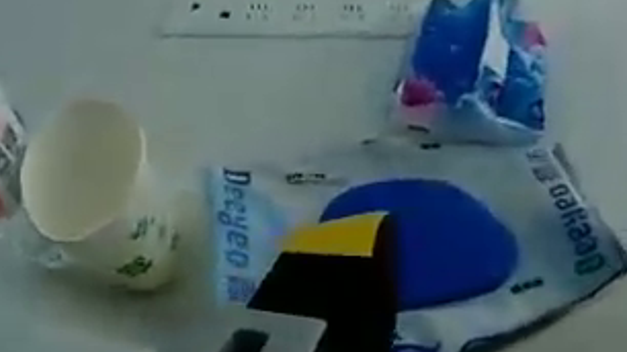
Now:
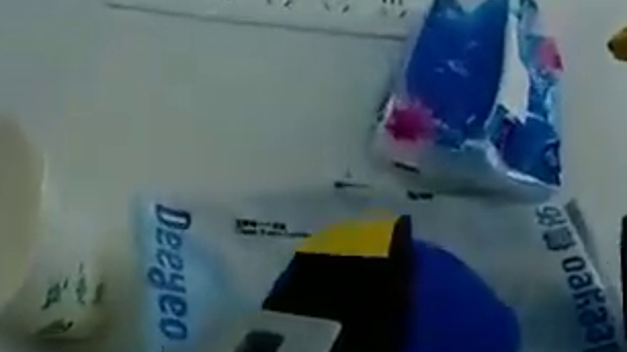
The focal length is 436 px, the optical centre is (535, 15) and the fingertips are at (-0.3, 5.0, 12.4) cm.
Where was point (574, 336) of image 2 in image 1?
[565, 250]
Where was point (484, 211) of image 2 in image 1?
[483, 154]
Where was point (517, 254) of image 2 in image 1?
[511, 185]
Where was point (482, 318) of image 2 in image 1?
[483, 237]
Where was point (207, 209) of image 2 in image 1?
[263, 168]
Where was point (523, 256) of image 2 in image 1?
[516, 186]
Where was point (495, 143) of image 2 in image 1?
[488, 102]
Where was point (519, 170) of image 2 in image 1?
[507, 118]
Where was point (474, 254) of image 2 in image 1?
[474, 186]
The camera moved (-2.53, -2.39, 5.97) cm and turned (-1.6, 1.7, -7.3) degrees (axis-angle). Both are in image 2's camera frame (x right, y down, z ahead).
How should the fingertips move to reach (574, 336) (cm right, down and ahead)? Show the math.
Same point in image 1: (565, 250)
Lens distortion: too large to triangulate
Estimated depth: about 16.3 cm
Right of the camera: about 1.9 cm
Down from the camera: about 15.0 cm
From the fingertips = (right, down, depth) - fingertips = (1.9, 15.0, 16.3) - (-0.3, 5.0, 12.4) = (2.2, 10.0, 3.9) cm
Would closing now pinch that exact spot? no
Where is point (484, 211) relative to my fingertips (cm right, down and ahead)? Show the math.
Same point in image 1: (483, 154)
Lens distortion: too large to triangulate
Estimated depth: about 20.0 cm
Right of the camera: about -2.5 cm
Down from the camera: about 9.7 cm
From the fingertips = (right, down, depth) - fingertips = (-2.5, 9.7, 20.0) - (-0.3, 5.0, 12.4) = (-2.2, 4.7, 7.6) cm
Would closing now pinch that exact spot? no
